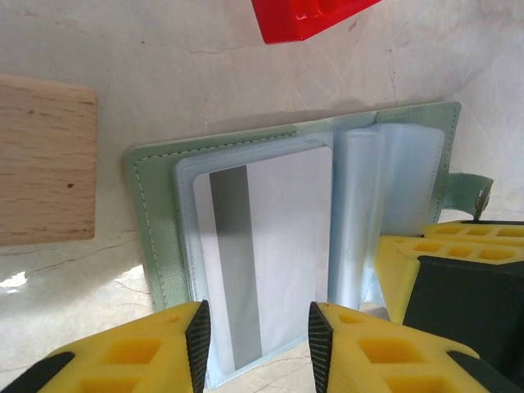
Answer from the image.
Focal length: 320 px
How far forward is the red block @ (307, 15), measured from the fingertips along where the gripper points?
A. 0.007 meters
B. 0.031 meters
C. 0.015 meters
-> B. 0.031 meters
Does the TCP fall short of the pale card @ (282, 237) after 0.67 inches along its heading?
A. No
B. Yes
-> B. Yes
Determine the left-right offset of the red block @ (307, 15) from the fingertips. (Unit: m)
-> right by 0.013 meters
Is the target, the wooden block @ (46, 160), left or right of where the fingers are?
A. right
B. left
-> B. left
